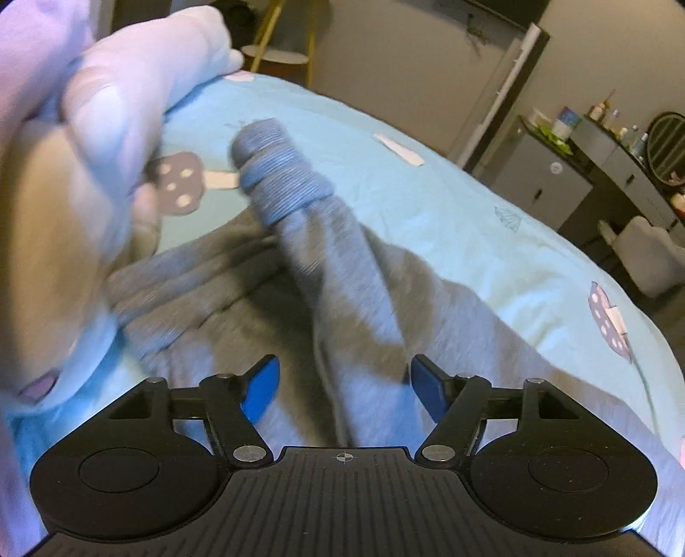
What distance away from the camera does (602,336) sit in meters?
0.353

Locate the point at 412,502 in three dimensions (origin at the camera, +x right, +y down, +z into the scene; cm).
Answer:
(1.3, 4.0, 4.7)

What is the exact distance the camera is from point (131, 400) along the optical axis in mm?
74

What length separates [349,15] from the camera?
52.53 inches

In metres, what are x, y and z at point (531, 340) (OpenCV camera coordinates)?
(0.196, 0.060, 0.289)

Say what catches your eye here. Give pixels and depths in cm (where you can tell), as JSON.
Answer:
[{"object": "bedsheet", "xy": [427, 205], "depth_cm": 37.3}, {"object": "ribbed cuff", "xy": [273, 166]}]

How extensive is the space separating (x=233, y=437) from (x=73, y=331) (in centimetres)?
12.5

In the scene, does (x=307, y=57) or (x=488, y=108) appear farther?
(x=307, y=57)

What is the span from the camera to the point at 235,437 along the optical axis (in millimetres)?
66

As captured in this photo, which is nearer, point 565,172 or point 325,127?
point 325,127

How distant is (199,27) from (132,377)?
496mm

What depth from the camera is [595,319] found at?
0.369m

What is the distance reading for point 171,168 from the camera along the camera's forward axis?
281mm

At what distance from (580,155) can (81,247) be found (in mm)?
1727

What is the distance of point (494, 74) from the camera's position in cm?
127.2

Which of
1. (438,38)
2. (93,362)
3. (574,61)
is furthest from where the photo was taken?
(438,38)

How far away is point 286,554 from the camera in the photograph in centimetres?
3.6

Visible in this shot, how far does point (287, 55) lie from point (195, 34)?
57.56 inches
